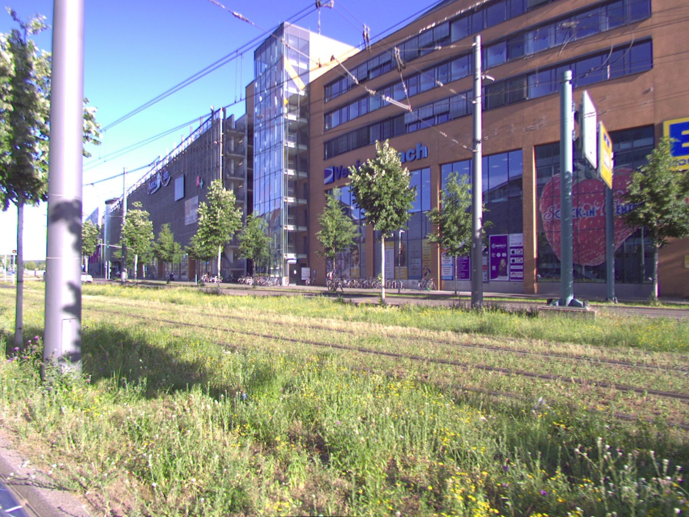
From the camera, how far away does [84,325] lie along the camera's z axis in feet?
37.5

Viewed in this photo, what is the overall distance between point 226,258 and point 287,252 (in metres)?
16.4

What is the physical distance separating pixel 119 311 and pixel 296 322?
8.89 meters

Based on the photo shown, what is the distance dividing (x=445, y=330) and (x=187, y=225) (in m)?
63.8

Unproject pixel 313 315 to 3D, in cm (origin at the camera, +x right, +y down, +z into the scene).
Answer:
(-113, 199, 1539)

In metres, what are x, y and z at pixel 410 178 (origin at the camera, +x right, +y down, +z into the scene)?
(2.60, -3.12, 17.29)

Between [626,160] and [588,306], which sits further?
[626,160]

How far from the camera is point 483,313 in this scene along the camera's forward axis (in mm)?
14820

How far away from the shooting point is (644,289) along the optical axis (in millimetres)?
27656

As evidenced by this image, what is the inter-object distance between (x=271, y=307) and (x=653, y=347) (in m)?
11.9

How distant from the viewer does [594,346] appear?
925 centimetres

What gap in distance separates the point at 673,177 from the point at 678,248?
20.8ft

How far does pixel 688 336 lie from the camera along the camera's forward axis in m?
10.2

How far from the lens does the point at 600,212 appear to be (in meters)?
29.1

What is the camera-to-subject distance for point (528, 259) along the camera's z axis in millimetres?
31596

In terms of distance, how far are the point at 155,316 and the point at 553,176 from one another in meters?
27.6

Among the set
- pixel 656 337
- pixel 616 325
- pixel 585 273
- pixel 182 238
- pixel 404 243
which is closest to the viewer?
pixel 656 337

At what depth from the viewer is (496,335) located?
37.3 feet

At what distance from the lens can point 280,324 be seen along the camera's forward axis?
13.1 m

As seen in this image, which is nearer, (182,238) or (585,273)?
(585,273)

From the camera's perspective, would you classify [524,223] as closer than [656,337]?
No

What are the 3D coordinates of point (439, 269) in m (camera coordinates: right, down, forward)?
(7.86, 0.87, 36.48)

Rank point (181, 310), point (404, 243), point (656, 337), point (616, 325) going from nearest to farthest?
point (656, 337) < point (616, 325) < point (181, 310) < point (404, 243)
